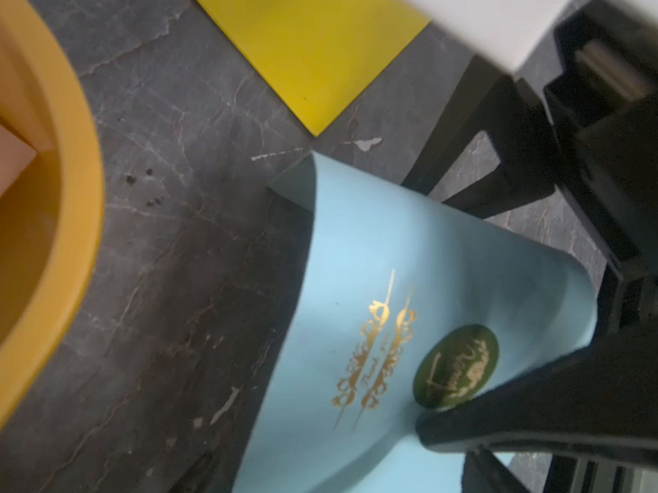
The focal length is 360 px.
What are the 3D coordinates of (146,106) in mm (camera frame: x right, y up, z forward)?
(-66, 47, 135)

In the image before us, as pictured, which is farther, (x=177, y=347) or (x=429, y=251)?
(x=177, y=347)

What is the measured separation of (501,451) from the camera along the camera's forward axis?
94mm

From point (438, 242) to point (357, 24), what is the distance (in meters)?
0.139

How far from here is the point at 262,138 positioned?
0.152 meters

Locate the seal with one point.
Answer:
(455, 367)

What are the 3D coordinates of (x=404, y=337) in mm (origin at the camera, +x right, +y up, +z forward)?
(20, -23, 91)

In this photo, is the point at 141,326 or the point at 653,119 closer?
the point at 653,119

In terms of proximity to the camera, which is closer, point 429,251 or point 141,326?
point 429,251

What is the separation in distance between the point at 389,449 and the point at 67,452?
0.316 feet

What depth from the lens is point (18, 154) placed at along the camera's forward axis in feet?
0.340

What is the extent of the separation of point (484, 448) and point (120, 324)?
0.117 meters

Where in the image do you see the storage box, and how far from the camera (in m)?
(75,209), 0.062 m

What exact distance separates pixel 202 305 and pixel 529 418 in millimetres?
107

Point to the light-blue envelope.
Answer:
(368,252)

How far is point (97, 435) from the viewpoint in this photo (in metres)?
0.110

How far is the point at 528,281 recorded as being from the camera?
0.347ft

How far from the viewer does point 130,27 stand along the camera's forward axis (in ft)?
0.451

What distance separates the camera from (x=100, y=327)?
11.6 cm

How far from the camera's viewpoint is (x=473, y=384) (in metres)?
0.103
